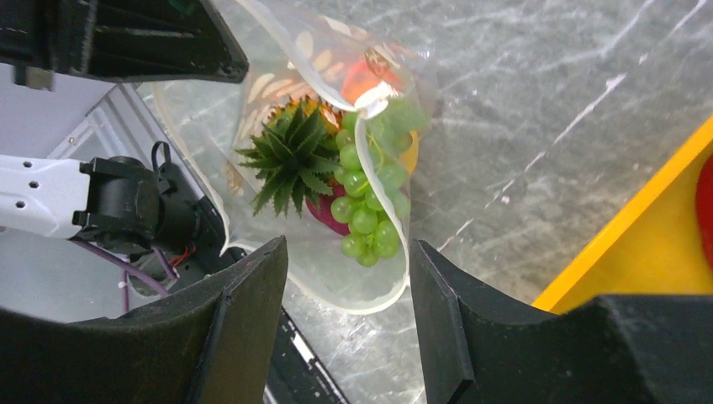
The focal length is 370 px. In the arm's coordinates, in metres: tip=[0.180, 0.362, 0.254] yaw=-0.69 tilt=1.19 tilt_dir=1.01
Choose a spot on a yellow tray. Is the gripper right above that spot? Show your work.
Yellow tray: pixel (642, 257)
Where the gripper would land: (432, 285)
Offset right in the picture ≈ 0.189 m
Offset up in the picture ≈ 0.021 m
Picture right, in the arm's axes = (cos(yaw), sin(yaw)) = (cos(-0.69), sin(-0.69)) = (0.771, -0.637)
Picture up, in the arm's axes = (-sin(yaw), cos(yaw)) = (0.637, 0.771)
Move = offset right × picture right + offset up × picture up = 0.189 × (0.771, -0.637) + 0.021 × (0.637, 0.771) = (0.159, -0.104) m
New position = tip + move = (0.180, 0.362) + (0.159, -0.104) = (0.339, 0.258) m
Length of the move = √(0.159² + (-0.104)²) = 0.190 m
Lined up (within 0.02 m)? 0.190 ≥ 0.02, so no
